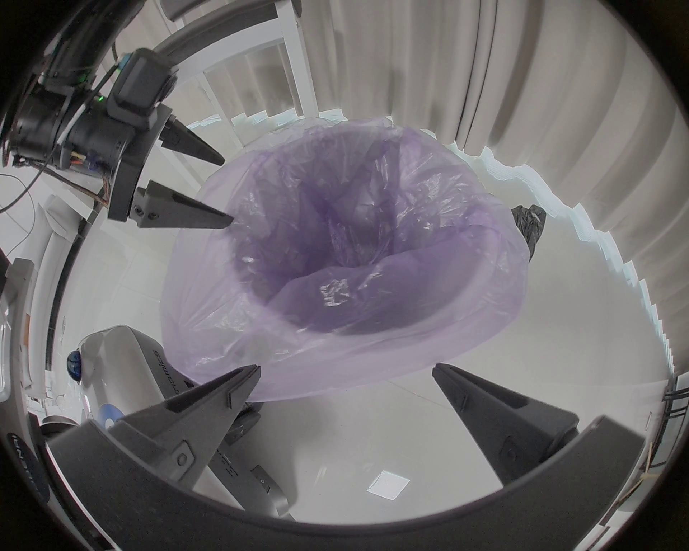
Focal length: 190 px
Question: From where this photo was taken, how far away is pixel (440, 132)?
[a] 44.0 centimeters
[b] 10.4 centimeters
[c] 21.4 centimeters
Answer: a

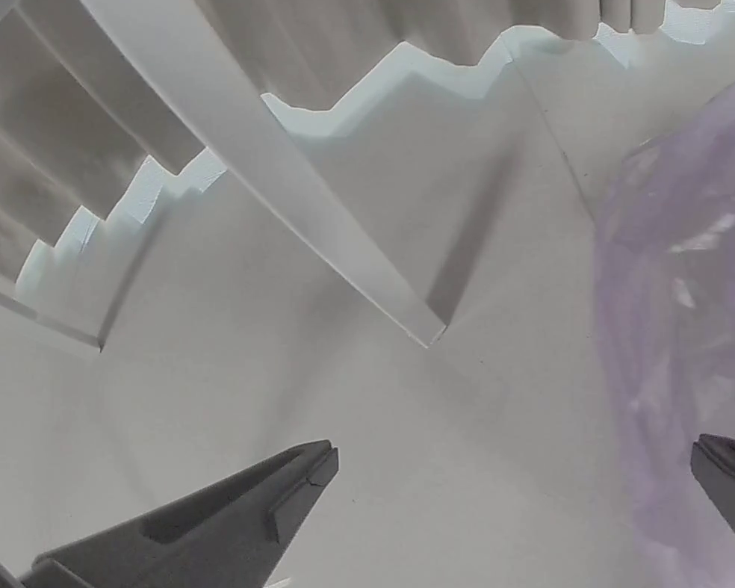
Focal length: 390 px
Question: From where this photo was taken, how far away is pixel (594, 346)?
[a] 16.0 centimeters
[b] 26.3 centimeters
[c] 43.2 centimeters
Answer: b

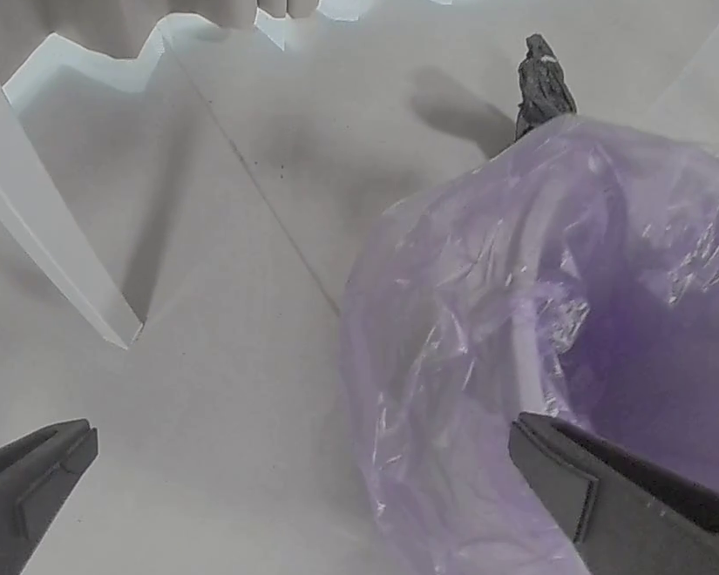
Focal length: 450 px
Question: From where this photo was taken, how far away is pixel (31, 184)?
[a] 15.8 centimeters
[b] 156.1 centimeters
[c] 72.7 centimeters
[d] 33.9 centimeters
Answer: a

